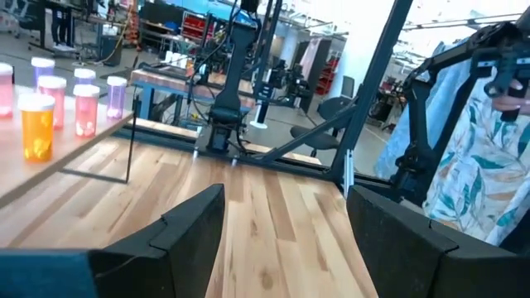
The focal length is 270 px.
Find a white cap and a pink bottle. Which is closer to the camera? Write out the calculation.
White cap: at (34, 102), depth ≈ 24.8 cm
Pink bottle: at (85, 91), depth ≈ 33.0 cm
Comparison: 24.8 < 33.0
Closer: white cap
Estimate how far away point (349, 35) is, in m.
4.696
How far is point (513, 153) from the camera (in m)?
2.200
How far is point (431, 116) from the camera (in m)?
2.777
